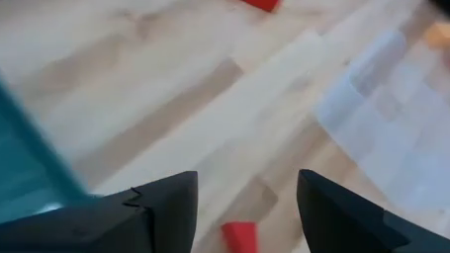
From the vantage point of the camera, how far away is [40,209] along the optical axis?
10.21 inches

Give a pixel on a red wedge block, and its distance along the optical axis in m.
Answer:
[242, 252], 0.280 m

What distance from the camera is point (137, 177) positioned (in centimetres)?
29.9

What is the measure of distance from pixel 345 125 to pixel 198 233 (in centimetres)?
23.9

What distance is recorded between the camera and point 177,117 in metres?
0.34

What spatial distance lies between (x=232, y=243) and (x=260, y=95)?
0.18 m

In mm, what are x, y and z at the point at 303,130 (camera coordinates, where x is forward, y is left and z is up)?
(390, -94, -4)

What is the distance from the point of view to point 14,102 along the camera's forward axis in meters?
0.24

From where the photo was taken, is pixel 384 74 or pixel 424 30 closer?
pixel 384 74

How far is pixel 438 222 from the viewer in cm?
40.5

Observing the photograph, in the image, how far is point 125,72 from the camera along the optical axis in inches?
13.39

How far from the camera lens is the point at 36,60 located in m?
0.31

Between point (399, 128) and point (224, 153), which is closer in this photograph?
point (224, 153)

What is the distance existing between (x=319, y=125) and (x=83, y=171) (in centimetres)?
27.5

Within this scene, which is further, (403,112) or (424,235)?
(403,112)

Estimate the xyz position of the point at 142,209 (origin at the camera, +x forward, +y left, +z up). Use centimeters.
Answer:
(6.4, 1.7, -1.7)

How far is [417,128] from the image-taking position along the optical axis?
0.46 metres

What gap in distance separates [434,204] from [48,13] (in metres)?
0.52
